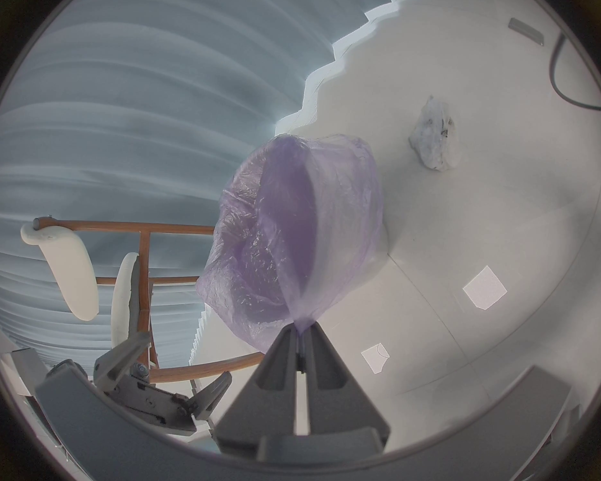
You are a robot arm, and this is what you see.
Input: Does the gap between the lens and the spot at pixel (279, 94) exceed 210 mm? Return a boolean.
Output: true
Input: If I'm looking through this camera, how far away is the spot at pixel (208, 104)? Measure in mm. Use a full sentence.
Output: Seen from the camera, the spot at pixel (208, 104) lies at a depth of 375 mm.
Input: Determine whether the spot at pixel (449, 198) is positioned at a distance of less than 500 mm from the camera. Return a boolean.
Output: true
